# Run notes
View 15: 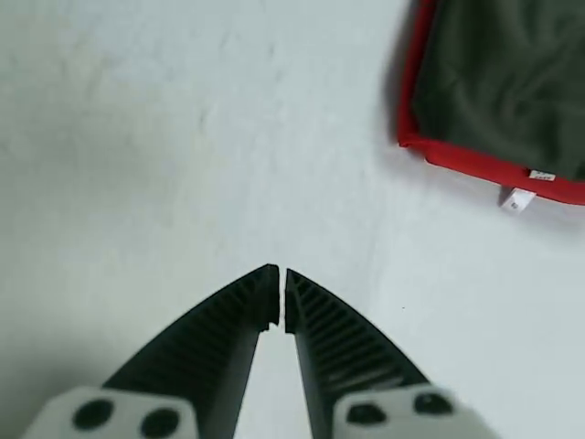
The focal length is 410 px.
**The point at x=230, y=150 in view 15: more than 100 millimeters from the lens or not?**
Yes

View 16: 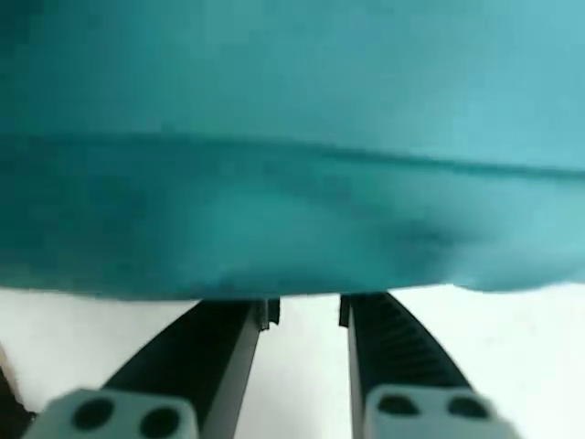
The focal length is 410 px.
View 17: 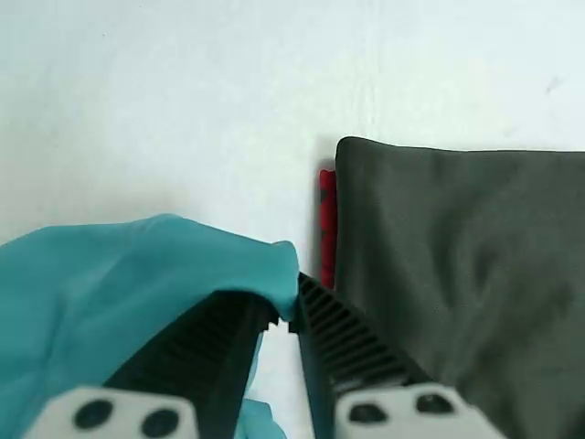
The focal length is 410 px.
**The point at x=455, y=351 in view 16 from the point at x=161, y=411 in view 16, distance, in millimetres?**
122 millimeters

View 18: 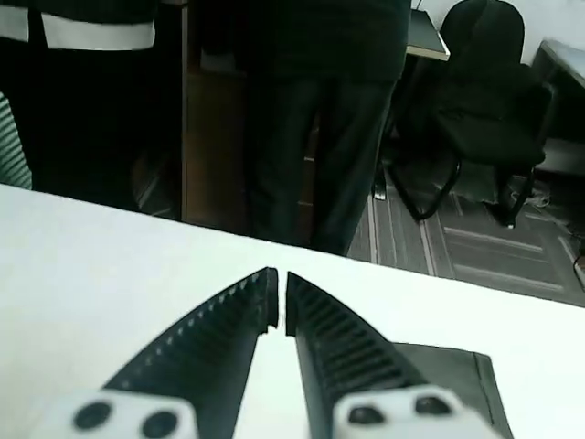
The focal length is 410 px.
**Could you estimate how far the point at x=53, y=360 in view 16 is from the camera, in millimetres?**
170 millimeters

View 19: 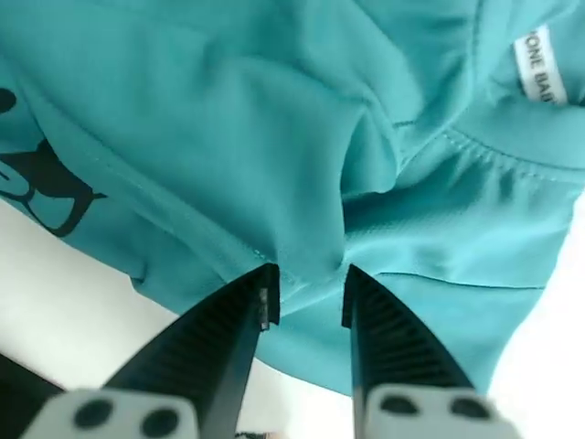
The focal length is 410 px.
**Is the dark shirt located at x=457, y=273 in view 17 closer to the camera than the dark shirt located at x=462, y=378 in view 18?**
Yes

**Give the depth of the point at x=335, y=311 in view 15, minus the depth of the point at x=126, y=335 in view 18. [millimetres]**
-331 millimeters

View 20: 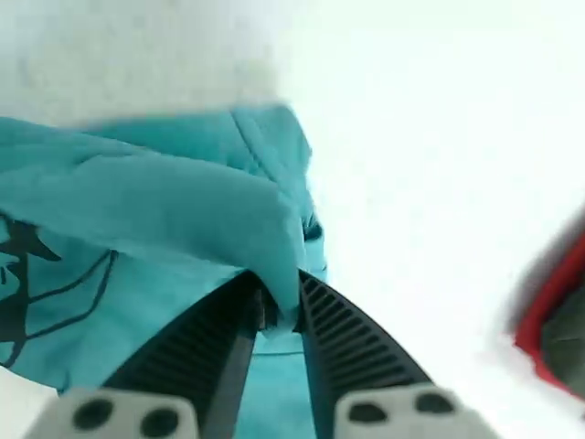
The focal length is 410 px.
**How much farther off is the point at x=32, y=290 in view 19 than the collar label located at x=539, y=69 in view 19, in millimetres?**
48 millimeters

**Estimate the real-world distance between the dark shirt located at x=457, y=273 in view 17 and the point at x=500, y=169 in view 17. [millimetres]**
72 millimeters

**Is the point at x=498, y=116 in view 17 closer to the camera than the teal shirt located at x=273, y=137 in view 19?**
No

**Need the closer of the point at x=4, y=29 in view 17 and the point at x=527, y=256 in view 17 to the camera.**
The point at x=527, y=256 in view 17

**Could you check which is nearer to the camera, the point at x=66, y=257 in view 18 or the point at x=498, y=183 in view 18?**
The point at x=66, y=257 in view 18

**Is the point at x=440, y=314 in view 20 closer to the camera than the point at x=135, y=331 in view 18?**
Yes

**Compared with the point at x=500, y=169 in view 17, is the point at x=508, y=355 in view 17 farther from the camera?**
No

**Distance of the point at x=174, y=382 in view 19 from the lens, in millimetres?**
84 millimeters

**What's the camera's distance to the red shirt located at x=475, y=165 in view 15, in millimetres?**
249 millimeters

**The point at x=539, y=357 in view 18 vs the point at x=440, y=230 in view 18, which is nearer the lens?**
The point at x=539, y=357 in view 18

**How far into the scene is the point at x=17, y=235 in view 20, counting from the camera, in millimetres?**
199 millimeters

